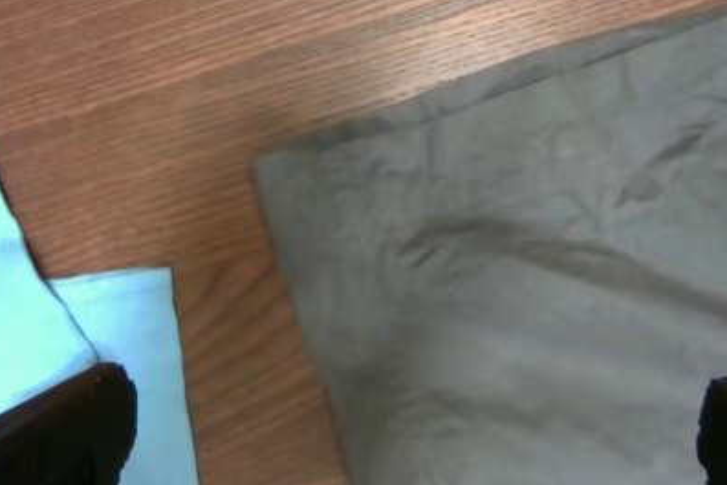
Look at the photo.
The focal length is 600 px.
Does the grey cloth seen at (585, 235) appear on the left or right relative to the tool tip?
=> right
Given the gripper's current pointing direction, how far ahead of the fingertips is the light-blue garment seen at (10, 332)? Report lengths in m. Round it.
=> 0.15 m
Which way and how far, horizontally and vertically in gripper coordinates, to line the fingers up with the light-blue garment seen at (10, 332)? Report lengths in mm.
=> left 194 mm / down 112 mm
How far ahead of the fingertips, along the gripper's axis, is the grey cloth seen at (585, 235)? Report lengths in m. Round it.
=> 0.19 m
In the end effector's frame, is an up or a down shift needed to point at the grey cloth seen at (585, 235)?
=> down
